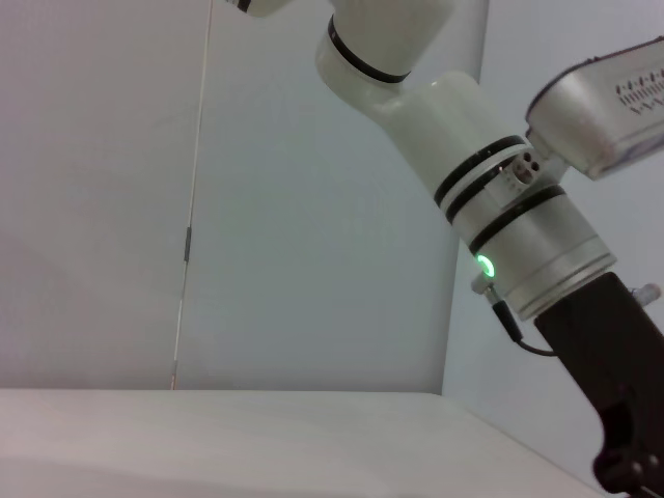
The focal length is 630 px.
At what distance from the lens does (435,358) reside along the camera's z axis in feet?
3.169

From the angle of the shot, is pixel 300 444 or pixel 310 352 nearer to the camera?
pixel 300 444

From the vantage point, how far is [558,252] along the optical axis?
0.370 m

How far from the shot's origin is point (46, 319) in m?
0.748

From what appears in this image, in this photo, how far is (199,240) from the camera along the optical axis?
806 mm

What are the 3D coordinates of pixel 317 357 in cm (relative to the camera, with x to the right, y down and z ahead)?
(-3.0, 15.1, 89.2)

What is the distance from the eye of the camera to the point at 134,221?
772mm

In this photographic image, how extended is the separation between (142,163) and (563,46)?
20.73 inches

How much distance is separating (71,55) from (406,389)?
63.7 centimetres

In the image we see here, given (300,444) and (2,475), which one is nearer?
(2,475)

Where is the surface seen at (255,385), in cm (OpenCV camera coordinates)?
(-11.4, 18.4, 85.9)

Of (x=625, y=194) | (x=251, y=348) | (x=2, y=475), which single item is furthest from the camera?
(x=251, y=348)

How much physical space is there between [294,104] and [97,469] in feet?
1.624

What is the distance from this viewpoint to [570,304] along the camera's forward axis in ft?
1.205

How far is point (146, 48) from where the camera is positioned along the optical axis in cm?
75.3

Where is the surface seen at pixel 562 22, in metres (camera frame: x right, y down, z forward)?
(0.271, -0.277, 0.768)

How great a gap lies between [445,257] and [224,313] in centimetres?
34.3

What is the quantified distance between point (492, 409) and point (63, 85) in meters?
0.665

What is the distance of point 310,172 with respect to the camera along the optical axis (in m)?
0.851

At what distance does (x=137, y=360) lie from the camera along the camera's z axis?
0.795 meters

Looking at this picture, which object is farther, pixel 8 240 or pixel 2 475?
pixel 8 240

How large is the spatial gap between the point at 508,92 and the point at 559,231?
0.530 meters

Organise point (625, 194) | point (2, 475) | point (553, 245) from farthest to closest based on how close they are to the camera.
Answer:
point (625, 194)
point (2, 475)
point (553, 245)
